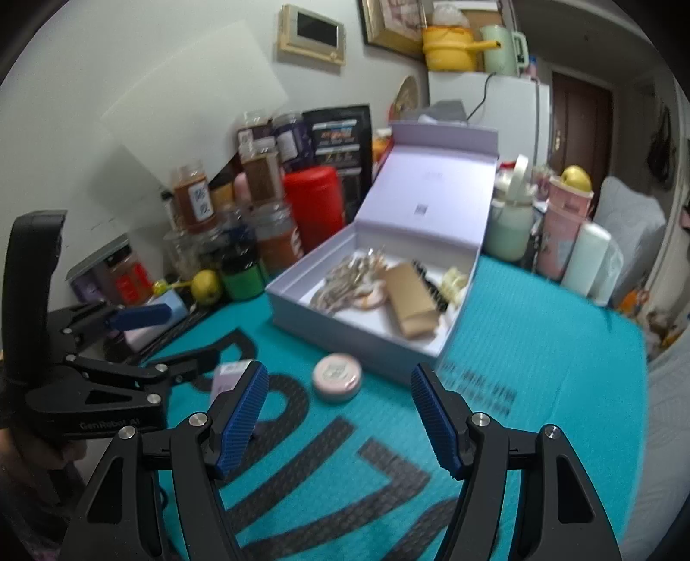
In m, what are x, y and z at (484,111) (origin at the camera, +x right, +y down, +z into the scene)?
(0.555, -0.700, 0.728)

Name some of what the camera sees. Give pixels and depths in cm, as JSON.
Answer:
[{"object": "gold case", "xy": [410, 300], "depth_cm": 29.9}, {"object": "round pink compact", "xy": [337, 376], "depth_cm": 25.4}, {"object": "open lavender gift box", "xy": [345, 332], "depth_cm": 27.4}]

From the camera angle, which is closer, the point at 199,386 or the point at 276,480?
the point at 276,480

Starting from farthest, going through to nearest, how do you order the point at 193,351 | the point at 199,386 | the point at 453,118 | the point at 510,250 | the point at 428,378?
the point at 453,118 → the point at 510,250 → the point at 199,386 → the point at 193,351 → the point at 428,378

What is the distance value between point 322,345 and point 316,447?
4.98 inches

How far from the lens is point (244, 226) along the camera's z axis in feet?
1.407

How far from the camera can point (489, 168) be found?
0.386 m

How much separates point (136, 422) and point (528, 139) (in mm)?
1187

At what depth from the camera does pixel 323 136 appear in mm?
457

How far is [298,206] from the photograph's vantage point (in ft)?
1.396

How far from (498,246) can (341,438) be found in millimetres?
405

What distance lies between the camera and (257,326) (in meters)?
0.355

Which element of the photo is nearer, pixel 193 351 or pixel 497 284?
pixel 193 351

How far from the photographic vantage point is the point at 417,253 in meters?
0.419

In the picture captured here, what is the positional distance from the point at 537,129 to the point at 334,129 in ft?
2.674

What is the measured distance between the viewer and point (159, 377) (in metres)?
0.112

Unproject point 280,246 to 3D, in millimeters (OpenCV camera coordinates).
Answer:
(-95, -76, 412)

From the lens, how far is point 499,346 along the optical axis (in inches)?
10.95
